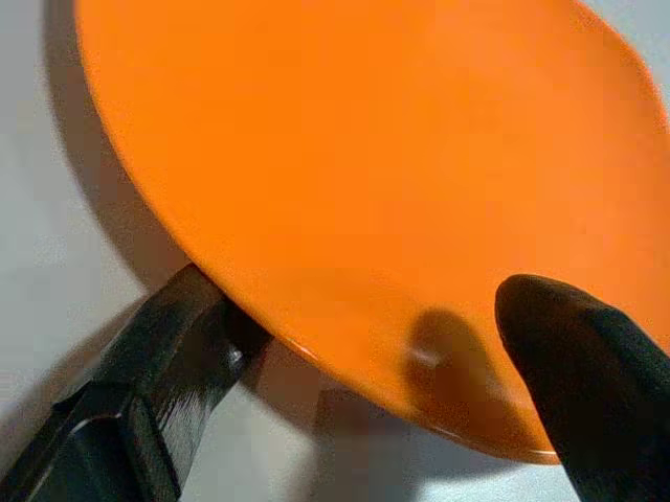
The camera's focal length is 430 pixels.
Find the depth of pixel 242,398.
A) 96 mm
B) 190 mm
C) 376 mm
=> A
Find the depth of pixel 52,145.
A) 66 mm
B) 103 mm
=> B
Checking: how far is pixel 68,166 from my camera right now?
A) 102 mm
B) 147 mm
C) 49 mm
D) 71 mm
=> A
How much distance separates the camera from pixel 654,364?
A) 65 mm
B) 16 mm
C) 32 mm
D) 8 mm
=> A
